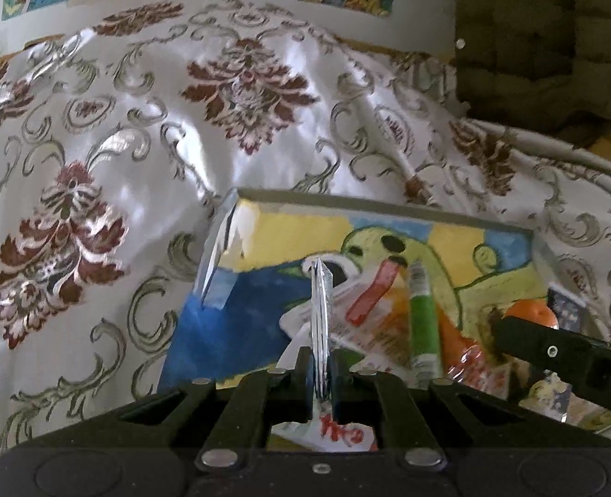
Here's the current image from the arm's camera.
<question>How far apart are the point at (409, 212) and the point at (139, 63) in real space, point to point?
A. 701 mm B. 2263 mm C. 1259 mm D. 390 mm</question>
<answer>D</answer>
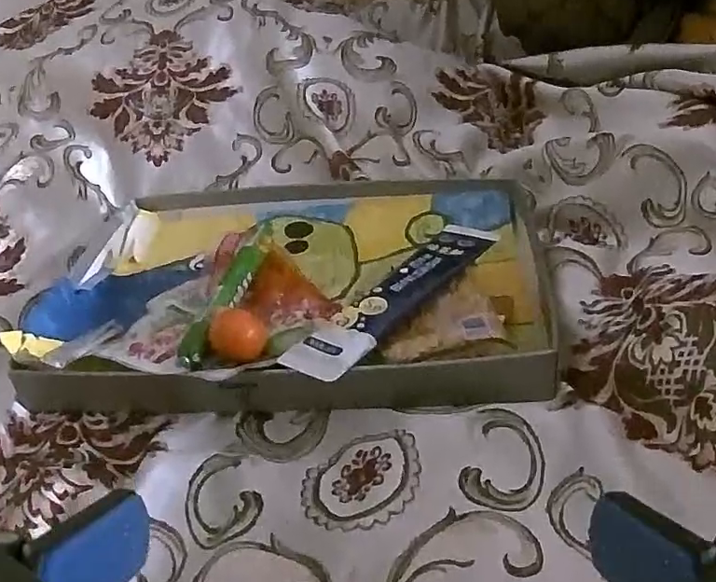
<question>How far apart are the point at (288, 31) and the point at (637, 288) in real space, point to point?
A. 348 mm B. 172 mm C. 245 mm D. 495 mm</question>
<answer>D</answer>
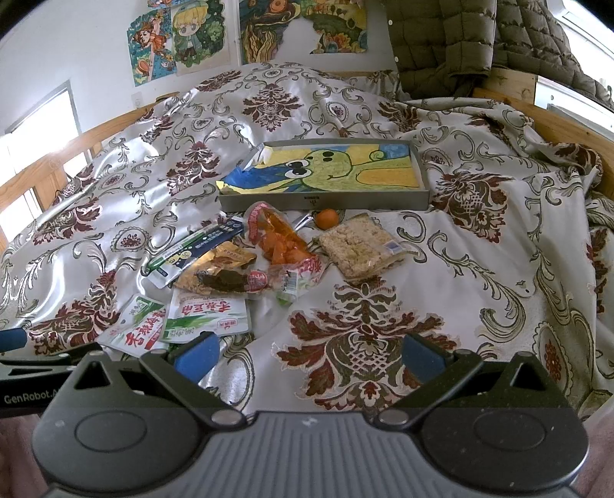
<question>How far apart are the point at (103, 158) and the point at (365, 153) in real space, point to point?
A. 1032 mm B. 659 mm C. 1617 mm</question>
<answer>B</answer>
